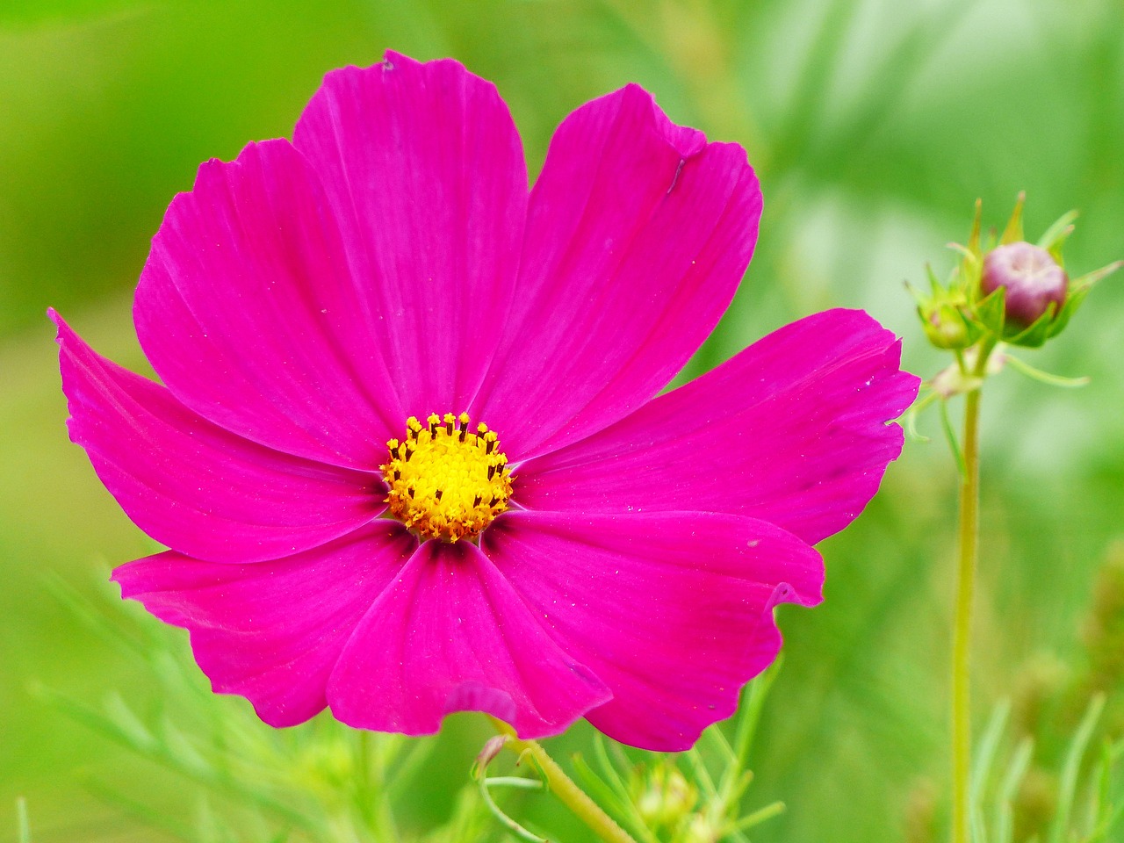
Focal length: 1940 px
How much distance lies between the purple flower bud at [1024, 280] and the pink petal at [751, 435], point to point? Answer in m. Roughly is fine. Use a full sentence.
The estimated distance from the pink petal at [751, 435] to the purple flower bud at [1024, 280] is 0.03 meters.
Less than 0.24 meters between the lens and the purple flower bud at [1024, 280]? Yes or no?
yes
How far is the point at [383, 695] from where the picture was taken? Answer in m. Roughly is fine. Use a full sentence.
From the viewpoint of this photo, the point at [383, 695] is 0.15 meters away.
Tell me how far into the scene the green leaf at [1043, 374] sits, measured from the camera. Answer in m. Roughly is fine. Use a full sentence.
The distance from the camera to the green leaf at [1043, 374] comes out to 0.16 meters.
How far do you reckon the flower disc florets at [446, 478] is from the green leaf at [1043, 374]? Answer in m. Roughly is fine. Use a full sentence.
From the flower disc florets at [446, 478] to the green leaf at [1043, 374] it is 0.05 meters.
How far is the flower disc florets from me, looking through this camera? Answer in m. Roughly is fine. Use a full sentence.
Seen from the camera, the flower disc florets lie at a depth of 0.18 meters.
